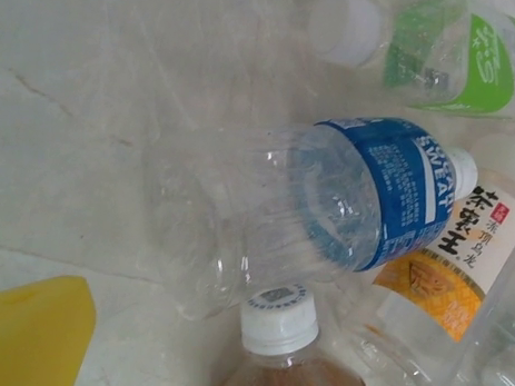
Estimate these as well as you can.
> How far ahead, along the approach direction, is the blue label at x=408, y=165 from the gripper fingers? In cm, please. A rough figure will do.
9 centimeters.
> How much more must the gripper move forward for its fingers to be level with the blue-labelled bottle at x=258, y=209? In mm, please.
52 millimeters.
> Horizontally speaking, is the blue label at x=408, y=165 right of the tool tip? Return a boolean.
True
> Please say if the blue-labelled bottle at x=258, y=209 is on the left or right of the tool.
Left.
